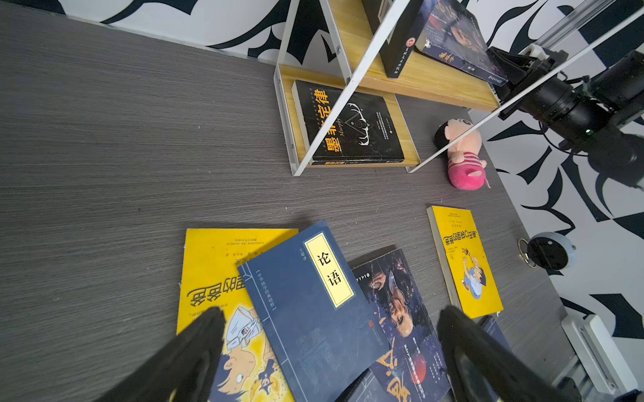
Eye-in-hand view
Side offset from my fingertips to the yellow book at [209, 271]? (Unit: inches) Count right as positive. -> -5.5
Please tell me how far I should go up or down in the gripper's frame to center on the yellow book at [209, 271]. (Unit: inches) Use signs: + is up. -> -4.3
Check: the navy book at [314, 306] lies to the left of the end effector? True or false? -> True.
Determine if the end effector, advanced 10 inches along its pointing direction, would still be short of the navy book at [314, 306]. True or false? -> False.
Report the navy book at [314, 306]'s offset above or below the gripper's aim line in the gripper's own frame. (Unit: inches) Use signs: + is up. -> -6.6
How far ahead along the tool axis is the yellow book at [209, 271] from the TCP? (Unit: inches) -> 5.5
